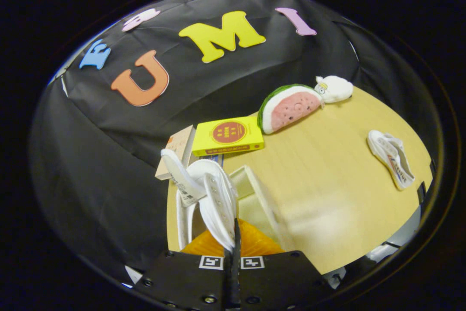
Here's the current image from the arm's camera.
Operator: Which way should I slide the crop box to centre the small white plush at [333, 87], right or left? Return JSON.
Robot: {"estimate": "right"}
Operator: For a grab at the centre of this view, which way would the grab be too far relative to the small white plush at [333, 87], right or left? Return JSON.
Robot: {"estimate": "left"}
